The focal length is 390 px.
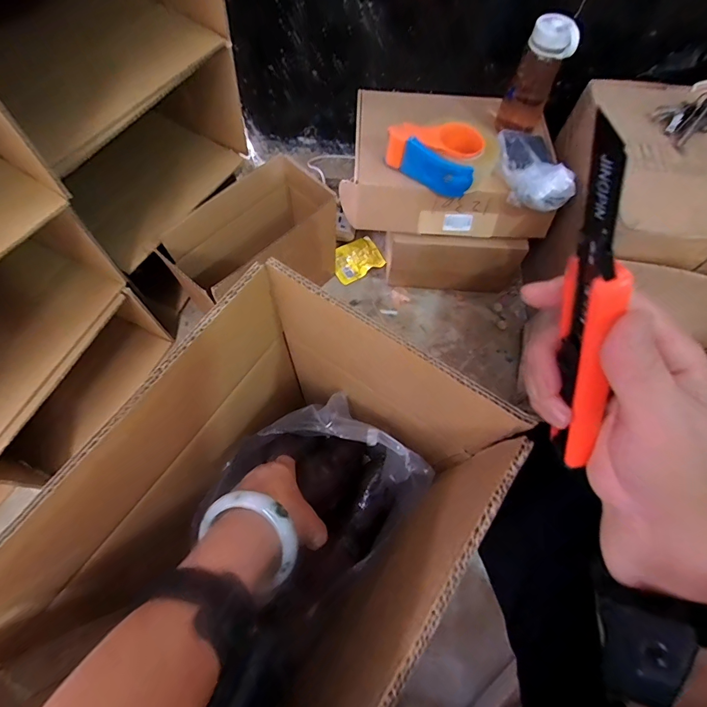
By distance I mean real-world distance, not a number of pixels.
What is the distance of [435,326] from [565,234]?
0.949 feet

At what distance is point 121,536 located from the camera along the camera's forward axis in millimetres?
308

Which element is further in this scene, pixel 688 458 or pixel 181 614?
pixel 181 614

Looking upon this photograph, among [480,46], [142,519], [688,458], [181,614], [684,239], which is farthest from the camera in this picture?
[480,46]

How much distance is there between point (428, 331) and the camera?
81.3 cm

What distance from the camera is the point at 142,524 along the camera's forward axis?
32.4 cm

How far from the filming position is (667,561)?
20.1 centimetres

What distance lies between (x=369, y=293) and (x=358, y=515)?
0.488 m

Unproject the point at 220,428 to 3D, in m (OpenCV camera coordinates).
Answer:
(-0.115, 0.064, 0.340)

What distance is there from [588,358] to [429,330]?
0.639m

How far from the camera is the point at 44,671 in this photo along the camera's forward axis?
0.278 metres

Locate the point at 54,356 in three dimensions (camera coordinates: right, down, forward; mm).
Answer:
(-443, 5, 582)

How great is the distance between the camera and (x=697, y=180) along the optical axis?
1.970 ft

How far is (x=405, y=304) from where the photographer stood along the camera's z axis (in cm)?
83.7

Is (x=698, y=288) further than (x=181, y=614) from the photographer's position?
Yes

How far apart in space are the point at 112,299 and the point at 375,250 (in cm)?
52.1

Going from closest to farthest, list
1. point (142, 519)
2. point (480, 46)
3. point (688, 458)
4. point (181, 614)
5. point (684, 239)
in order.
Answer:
1. point (688, 458)
2. point (181, 614)
3. point (142, 519)
4. point (684, 239)
5. point (480, 46)

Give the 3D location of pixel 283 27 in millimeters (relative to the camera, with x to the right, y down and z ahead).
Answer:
(-123, -573, 691)

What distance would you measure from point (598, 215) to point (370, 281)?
42.9 cm

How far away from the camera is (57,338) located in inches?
23.06

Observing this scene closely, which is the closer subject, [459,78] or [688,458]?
[688,458]

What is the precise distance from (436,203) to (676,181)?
1.162 ft

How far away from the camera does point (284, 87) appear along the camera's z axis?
78.2 centimetres
